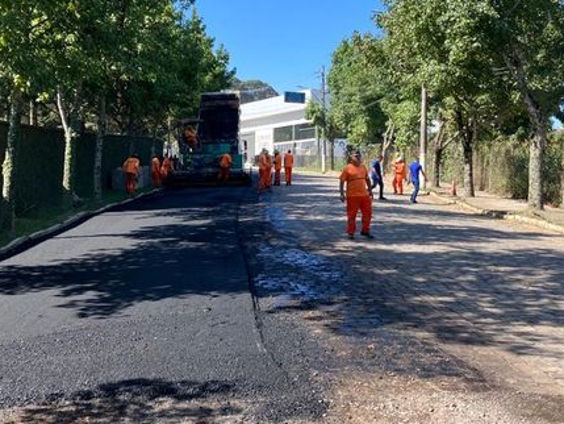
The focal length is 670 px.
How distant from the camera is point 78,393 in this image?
15.5 ft

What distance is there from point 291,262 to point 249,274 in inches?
48.3

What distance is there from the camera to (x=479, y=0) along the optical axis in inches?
650

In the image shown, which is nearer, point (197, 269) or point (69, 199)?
point (197, 269)

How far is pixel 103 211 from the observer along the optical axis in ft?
60.7

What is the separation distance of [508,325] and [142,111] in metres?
25.6

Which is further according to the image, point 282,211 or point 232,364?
point 282,211

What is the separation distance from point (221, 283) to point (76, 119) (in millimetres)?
12783

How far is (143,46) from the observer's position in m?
18.4

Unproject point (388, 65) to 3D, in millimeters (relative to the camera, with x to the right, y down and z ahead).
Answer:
(4272, -5916, 27754)

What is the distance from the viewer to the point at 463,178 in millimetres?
32091

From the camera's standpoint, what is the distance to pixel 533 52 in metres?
18.3

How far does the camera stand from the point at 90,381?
4.94 m

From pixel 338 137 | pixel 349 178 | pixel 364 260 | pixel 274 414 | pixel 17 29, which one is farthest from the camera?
pixel 338 137

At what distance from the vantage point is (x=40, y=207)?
59.3 feet

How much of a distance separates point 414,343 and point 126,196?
62.2 feet

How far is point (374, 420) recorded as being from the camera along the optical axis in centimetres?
439

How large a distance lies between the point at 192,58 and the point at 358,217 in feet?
57.8

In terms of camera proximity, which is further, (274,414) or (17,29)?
(17,29)

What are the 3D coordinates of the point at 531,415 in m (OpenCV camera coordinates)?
(1.65, 1.34, 4.55)

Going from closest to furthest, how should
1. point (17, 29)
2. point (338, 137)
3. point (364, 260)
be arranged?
point (17, 29)
point (364, 260)
point (338, 137)

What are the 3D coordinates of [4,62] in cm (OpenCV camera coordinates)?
(-401, -216, 955)

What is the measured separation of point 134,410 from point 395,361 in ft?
7.34
